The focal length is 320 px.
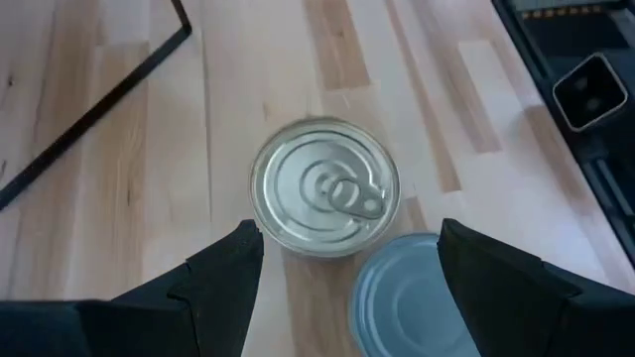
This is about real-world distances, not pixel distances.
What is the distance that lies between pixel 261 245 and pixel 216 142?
152mm

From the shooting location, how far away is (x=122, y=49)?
26.2cm

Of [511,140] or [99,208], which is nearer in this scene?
[99,208]

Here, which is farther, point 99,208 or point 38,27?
point 38,27

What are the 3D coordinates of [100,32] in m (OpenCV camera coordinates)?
(-0.186, -0.126, 0.268)

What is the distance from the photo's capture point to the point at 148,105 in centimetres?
24.2

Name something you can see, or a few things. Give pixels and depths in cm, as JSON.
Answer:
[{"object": "gold tin", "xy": [326, 186], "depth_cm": 18.4}]

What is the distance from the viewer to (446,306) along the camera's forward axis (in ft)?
0.54

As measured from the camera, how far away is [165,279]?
6.6cm

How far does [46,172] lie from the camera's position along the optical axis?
0.713 ft

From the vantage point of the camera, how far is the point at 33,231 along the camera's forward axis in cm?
20.1

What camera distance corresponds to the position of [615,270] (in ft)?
0.69

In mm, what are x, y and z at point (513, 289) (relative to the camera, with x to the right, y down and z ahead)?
(43, 24, 70)

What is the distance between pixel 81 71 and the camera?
0.825 feet

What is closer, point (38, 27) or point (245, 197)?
point (245, 197)

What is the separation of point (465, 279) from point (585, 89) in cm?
22.6

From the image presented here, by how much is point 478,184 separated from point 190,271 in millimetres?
214

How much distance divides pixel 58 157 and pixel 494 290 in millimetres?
272
